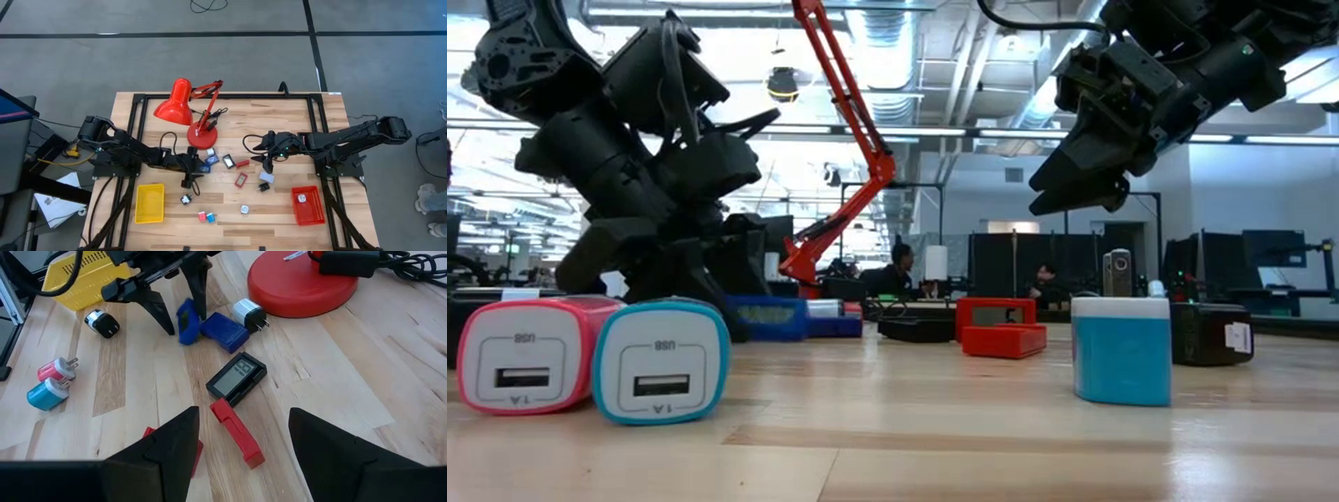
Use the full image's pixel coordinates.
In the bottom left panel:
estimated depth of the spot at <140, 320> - 0.37 meters
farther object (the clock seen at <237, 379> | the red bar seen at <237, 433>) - The clock
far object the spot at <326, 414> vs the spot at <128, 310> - The spot at <128, 310>
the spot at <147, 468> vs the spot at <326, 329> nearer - The spot at <147, 468>
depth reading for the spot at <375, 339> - 0.25 meters
